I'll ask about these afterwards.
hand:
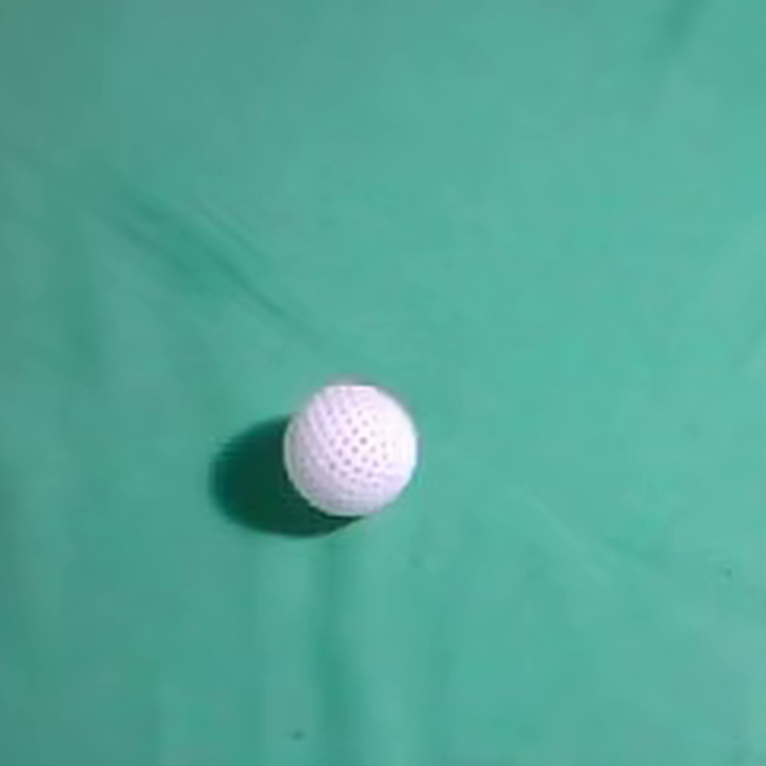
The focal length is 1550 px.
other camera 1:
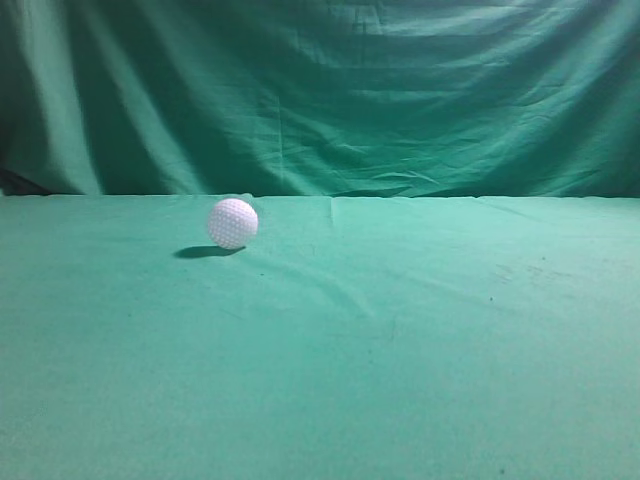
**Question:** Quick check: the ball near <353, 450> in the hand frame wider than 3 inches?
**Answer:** nope

